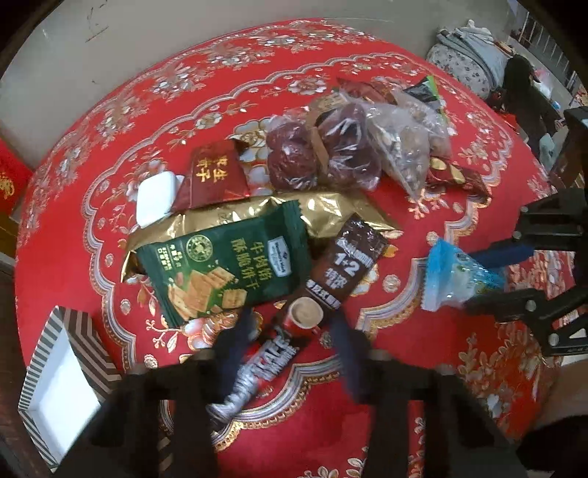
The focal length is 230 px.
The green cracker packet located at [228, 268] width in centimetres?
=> about 4.5 cm
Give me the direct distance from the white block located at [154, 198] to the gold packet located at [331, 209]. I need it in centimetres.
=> about 12.0 cm
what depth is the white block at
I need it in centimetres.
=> about 13.6 cm
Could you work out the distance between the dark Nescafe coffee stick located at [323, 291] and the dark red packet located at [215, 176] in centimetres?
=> about 9.5 cm
